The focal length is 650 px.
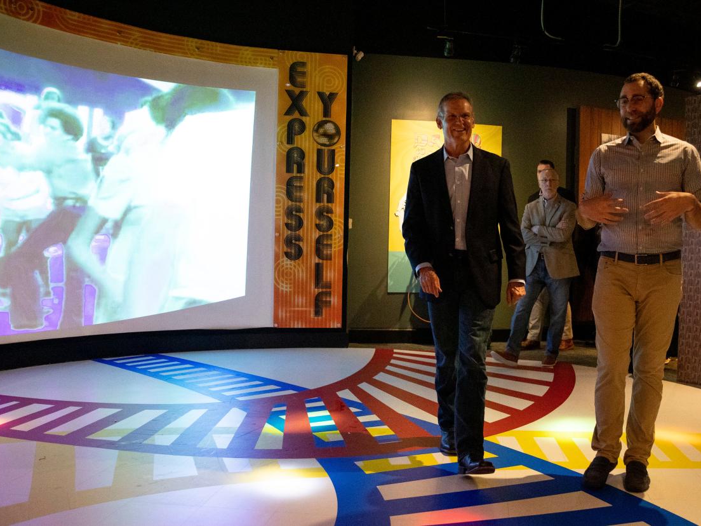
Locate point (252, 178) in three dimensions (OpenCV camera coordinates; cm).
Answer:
(-90, -77, 600)

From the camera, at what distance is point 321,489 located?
8.42ft

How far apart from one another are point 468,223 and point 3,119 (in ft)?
12.0

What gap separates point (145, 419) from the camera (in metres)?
3.53

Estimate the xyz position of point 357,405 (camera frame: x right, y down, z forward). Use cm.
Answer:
(4, 87, 397)

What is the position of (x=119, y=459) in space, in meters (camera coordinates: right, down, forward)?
(-1.02, 0.86, 2.88)

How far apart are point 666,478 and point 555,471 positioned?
17.8 inches

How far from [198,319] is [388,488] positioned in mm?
3635

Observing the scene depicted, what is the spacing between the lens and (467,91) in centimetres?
690

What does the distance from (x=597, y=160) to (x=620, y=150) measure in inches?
4.1

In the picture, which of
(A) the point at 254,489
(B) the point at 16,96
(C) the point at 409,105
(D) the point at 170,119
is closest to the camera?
(A) the point at 254,489

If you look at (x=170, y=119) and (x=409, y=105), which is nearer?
(x=170, y=119)

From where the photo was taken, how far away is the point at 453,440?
9.85 ft

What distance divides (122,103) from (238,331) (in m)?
2.21

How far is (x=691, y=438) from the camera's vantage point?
3345 millimetres

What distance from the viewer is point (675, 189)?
104 inches

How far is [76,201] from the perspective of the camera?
5120mm

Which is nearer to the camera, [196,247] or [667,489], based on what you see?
[667,489]

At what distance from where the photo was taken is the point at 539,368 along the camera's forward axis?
5.28 metres

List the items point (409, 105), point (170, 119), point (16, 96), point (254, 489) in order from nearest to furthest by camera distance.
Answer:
point (254, 489)
point (16, 96)
point (170, 119)
point (409, 105)

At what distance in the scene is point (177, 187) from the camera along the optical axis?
18.6 feet

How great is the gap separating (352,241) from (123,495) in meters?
4.46

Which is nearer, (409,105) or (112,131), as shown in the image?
(112,131)
